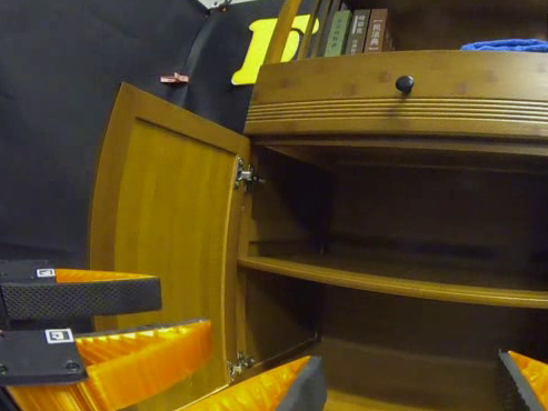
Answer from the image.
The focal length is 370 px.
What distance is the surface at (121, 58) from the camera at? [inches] 39.6in.
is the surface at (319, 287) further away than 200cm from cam nope
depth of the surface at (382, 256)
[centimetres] Depth: 77.7cm.
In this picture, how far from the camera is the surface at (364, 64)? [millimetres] Somewhere near 495mm.
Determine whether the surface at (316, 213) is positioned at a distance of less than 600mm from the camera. nope
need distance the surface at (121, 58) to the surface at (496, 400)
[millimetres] I'd say 1416mm.
